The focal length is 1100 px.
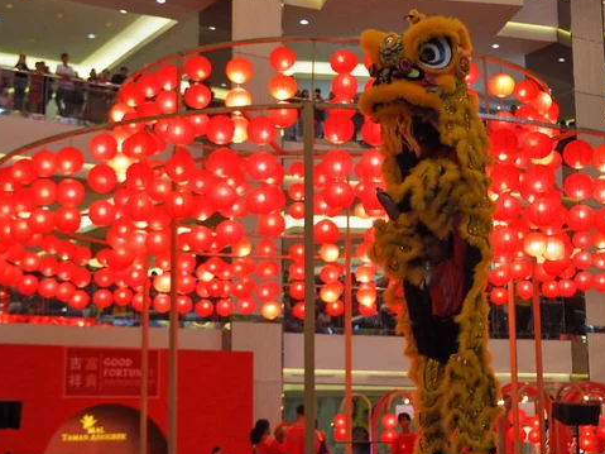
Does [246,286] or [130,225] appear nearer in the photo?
[130,225]

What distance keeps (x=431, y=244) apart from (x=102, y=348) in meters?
7.77

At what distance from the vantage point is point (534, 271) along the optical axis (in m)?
8.91

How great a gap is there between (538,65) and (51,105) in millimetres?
8572

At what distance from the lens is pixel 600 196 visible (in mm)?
9841

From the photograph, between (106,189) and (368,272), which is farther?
(368,272)

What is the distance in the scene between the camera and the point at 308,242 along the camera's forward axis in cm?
521

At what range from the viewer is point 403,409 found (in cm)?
1546

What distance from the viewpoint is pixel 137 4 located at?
1665 centimetres

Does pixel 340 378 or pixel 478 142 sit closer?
pixel 478 142

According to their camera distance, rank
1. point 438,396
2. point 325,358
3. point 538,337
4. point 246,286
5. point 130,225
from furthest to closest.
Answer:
point 325,358, point 246,286, point 130,225, point 538,337, point 438,396

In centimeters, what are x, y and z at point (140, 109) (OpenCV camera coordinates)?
(-147, -107, 1002)

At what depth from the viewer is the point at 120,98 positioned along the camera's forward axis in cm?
1010

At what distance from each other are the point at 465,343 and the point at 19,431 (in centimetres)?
775

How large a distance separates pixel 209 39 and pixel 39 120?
10.0 ft

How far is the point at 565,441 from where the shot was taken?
12204 millimetres

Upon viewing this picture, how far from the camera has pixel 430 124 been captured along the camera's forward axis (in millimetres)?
5961

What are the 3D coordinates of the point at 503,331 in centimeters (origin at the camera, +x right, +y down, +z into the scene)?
(301, 157, 1648)

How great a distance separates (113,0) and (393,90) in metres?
11.5

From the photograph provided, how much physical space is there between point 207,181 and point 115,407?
541 cm

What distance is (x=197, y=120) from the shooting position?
9476mm

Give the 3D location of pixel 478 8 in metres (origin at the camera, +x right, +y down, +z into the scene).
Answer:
(2.65, -3.29, 16.48)

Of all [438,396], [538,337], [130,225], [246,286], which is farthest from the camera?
[246,286]
